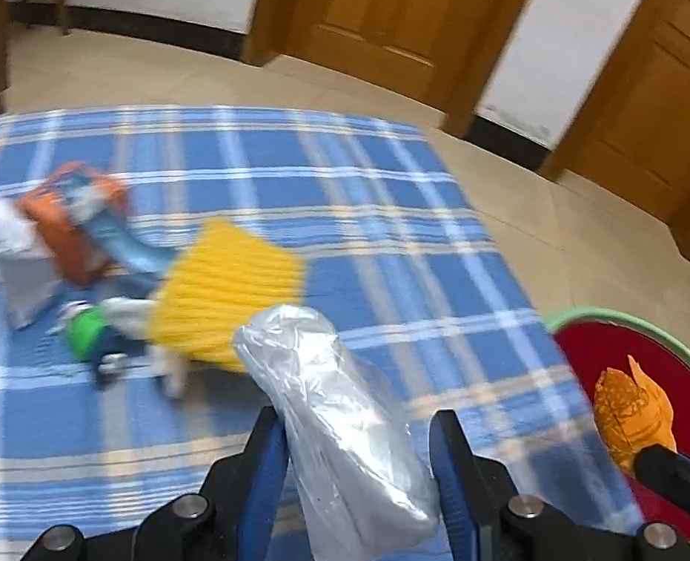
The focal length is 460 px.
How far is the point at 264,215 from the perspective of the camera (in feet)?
0.970

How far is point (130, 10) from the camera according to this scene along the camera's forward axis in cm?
166.5

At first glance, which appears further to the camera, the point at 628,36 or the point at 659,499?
the point at 628,36

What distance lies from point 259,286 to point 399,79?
6.230 ft

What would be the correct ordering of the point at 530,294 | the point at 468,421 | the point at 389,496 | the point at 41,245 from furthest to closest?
the point at 530,294 > the point at 468,421 > the point at 41,245 > the point at 389,496

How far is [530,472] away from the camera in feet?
0.701

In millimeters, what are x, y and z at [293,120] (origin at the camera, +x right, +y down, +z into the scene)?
(-47, -143, 391)

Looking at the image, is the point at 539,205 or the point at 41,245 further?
the point at 539,205

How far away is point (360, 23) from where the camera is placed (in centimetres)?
173.2

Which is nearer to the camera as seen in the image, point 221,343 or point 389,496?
point 389,496

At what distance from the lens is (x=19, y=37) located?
1.601 meters

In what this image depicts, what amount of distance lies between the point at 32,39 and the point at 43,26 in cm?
19.9

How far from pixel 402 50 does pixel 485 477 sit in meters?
1.991

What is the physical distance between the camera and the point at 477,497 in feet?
0.260

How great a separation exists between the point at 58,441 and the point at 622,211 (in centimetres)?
221.8

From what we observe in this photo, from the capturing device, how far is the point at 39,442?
16.2 cm

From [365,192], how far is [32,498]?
0.961ft

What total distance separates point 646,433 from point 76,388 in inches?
10.12

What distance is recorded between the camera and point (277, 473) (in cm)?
10.2

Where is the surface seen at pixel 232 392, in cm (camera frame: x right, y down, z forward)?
(-5.4, 5.3, 20.7)

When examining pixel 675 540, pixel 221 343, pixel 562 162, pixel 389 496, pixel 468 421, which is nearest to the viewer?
pixel 675 540

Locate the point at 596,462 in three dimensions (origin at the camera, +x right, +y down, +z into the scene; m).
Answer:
(0.150, 0.107, 0.226)

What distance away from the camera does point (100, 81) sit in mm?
1432
